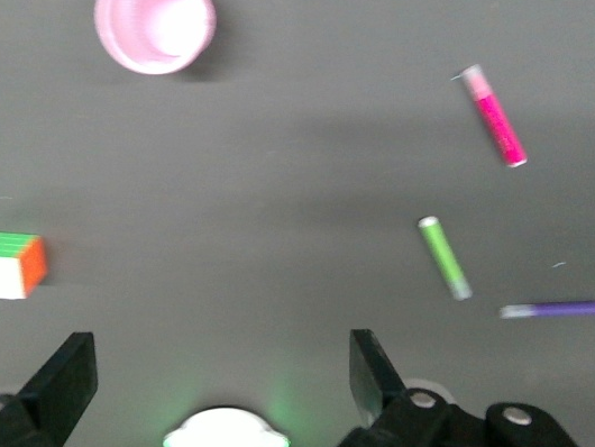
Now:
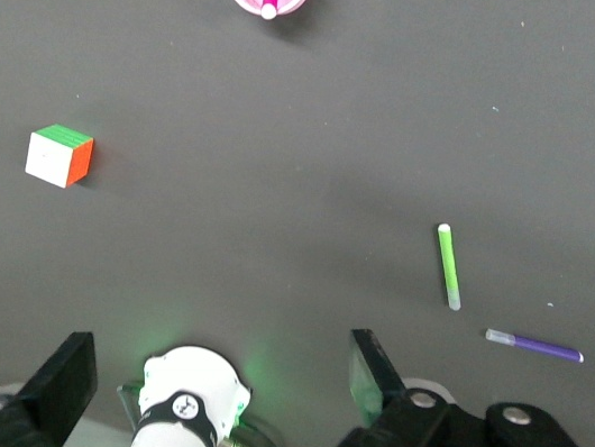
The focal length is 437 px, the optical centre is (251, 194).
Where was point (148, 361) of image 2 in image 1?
[167, 436]
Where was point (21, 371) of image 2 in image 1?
out of view
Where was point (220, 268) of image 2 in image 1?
[212, 326]
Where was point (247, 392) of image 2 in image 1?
[283, 436]
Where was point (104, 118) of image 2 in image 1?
[41, 212]
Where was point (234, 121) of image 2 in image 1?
[176, 177]
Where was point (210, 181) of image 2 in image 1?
[172, 244]
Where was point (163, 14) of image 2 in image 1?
[64, 89]
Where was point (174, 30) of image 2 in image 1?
[81, 103]
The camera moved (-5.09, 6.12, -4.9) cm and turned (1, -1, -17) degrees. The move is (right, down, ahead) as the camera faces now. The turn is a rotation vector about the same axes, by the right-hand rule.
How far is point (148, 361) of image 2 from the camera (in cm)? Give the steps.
In image 1: (167, 436)
Lens distortion: small
Corrected for the turn = (167, 436) rotated by (-1, 1, 17) degrees = (106, 410)
Parallax in y = 410 - 361 = 49 px
Pixels from centre = 410 - 194 = 216 px
Depth = (focal length * move down - pixels from centre * move ahead) / parallax = (437 * 6.12 - 216 * (-4.9)) / 49 = (2674.44 - (-1058.4)) / 49 = 3732.84 / 49 = 76.2 cm
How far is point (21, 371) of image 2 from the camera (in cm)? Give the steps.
In image 1: out of view, so can't triangulate
Depth by eye ~ 81.2 cm
